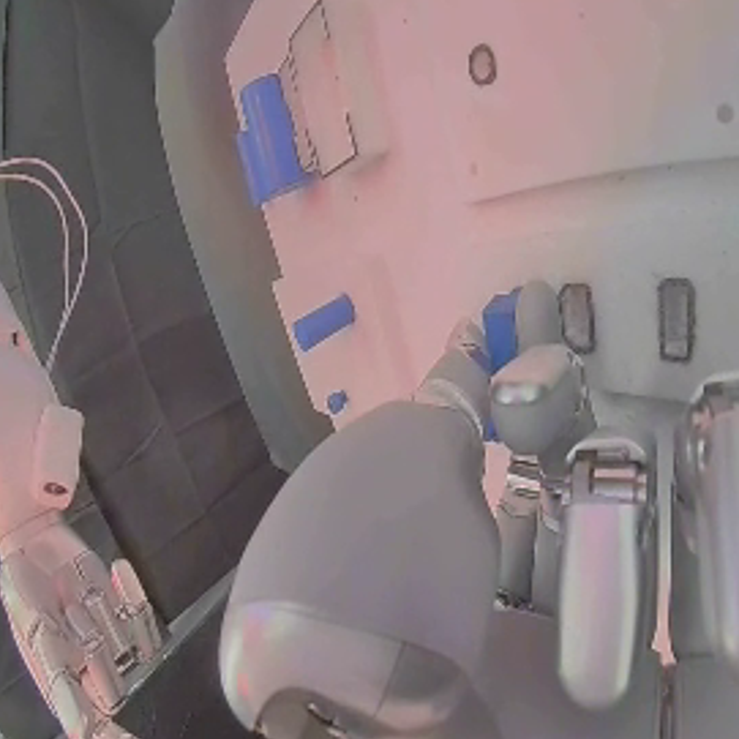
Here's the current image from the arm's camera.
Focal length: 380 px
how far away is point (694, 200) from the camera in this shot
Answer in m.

0.076

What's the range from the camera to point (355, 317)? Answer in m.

0.236

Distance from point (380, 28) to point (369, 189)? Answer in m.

0.069

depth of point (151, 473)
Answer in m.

1.037

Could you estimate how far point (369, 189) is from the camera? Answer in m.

0.198

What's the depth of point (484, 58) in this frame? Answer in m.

0.112

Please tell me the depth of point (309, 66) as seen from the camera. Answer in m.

0.173

